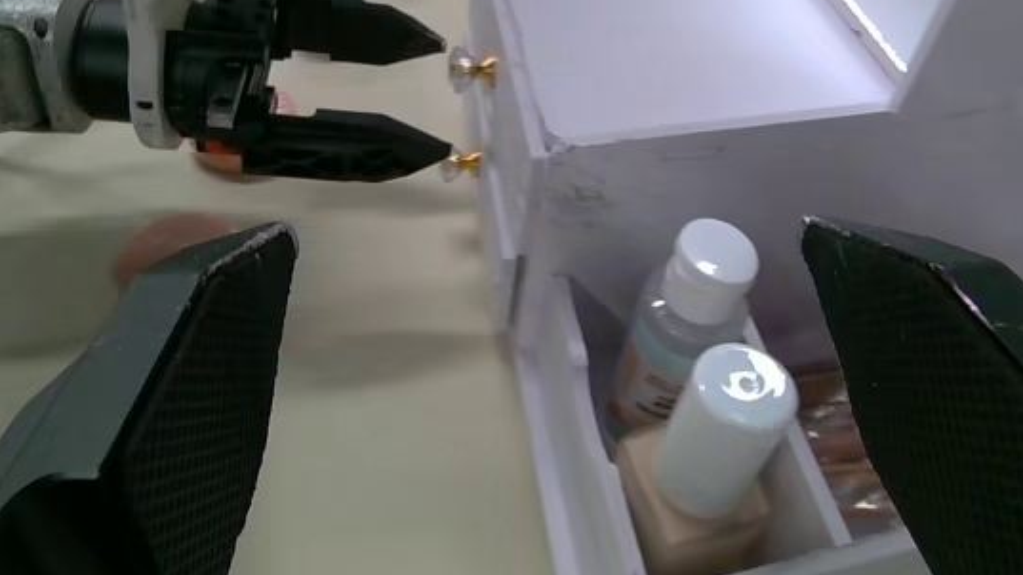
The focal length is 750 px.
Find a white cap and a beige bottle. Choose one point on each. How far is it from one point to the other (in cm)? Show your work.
White cap: pixel (736, 410), depth: about 17.0 cm
Beige bottle: pixel (688, 469), depth: about 18.4 cm
Gap in the image plane: about 2.0 cm
Depth gap = 18.4 - 17.0 = 1.4 cm
Distance = sqrt(gap in the image plane^2 + depth gap^2) = sqrt(2.0^2 + 1.4^2) = 2.4 cm
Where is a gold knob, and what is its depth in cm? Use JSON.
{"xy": [469, 63], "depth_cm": 32.5}
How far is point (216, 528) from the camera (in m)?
0.072
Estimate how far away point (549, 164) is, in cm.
22.6
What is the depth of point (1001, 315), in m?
0.069
